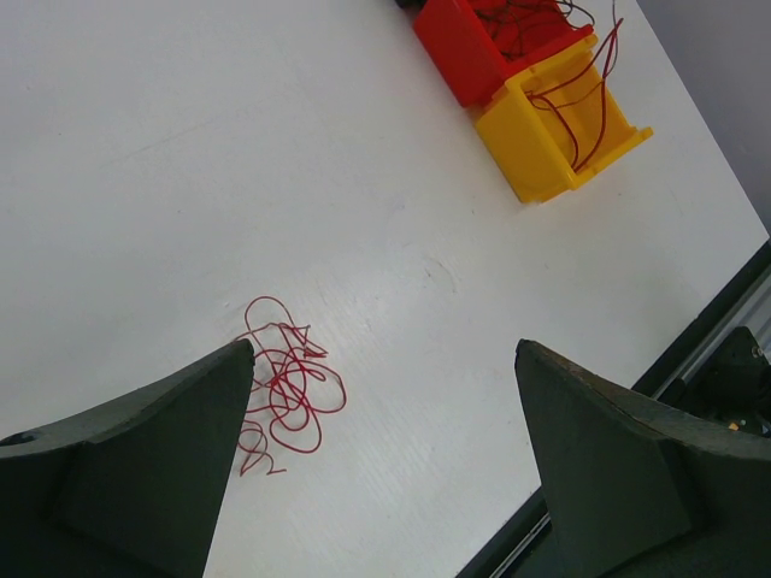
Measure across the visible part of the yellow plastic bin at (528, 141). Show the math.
True span ≈ 11.6 cm
Edge pixels: (528, 70), (592, 176)
Span in pixels = sqrt((592 - 528)^2 + (176 - 70)^2) = 124 px
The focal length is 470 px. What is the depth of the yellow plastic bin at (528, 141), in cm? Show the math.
Depth = focal length * true span / span in pixels = 470 * 11.6 / 124 = 44.0 cm
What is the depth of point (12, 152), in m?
0.34
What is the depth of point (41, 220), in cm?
33.7
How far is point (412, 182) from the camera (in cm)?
45.9
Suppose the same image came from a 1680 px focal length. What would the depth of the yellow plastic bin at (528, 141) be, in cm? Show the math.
Depth = focal length * true span / span in pixels = 1680 * 11.6 / 124 = 157.2 cm
